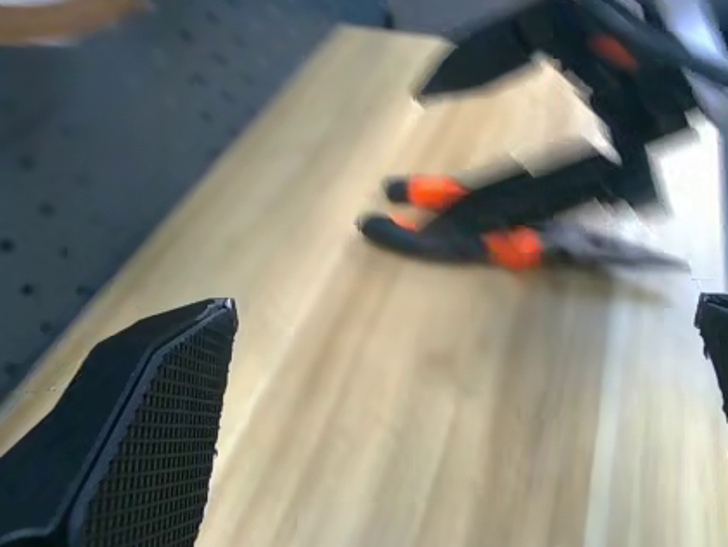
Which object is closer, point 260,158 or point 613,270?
point 613,270

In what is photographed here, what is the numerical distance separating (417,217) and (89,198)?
0.159m

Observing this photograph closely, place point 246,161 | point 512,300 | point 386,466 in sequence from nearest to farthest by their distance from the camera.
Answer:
point 386,466
point 512,300
point 246,161

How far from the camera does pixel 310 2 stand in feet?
1.616

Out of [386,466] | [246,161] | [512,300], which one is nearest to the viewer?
[386,466]

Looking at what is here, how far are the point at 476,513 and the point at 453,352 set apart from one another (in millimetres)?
73

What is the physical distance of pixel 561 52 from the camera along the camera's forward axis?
0.243 meters

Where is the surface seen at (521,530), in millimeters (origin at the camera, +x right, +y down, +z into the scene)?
(56, 92, 242)

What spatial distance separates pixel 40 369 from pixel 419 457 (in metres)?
0.168

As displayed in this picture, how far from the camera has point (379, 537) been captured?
0.243 meters

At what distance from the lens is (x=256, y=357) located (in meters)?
0.299

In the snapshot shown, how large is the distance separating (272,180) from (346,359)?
13.5 cm

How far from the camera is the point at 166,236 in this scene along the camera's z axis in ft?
1.176

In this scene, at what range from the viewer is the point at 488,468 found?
0.259 m

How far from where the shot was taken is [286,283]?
328 mm

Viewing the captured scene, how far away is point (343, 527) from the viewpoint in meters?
0.246

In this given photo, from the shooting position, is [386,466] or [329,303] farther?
[329,303]

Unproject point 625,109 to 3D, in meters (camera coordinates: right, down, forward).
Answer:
(0.091, -0.057, 0.231)

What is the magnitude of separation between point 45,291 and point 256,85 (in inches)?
7.86

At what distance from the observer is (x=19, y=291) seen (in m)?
0.291

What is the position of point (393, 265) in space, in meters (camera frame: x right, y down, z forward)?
(0.015, -0.004, 0.337)

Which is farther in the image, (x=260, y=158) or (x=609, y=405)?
(x=260, y=158)
